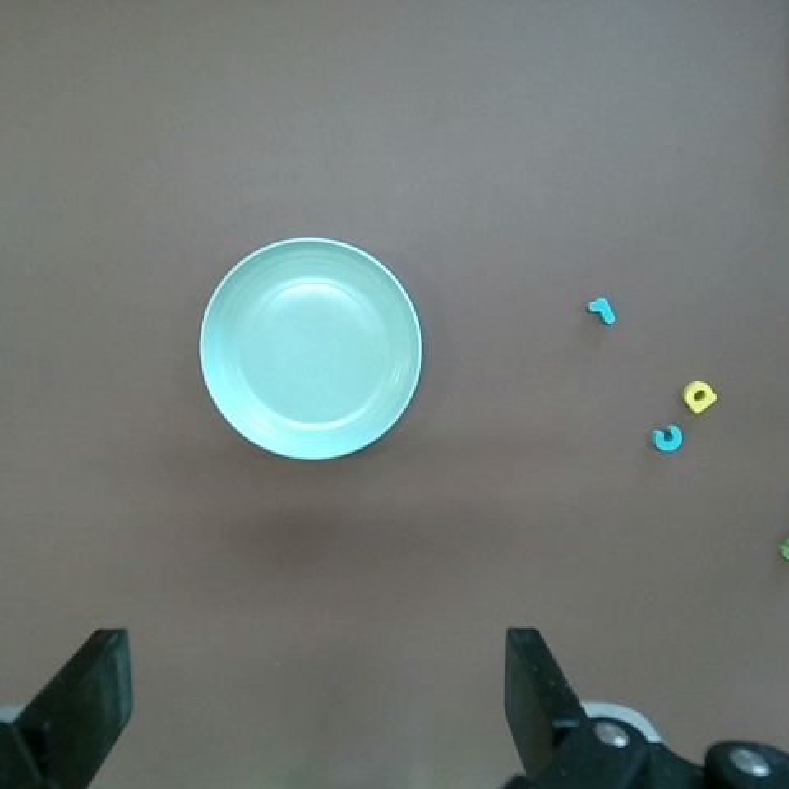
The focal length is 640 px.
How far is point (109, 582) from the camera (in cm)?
63.5
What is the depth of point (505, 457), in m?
0.604
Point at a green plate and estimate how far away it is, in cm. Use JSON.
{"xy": [309, 327], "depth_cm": 58.4}
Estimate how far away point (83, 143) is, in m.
0.565
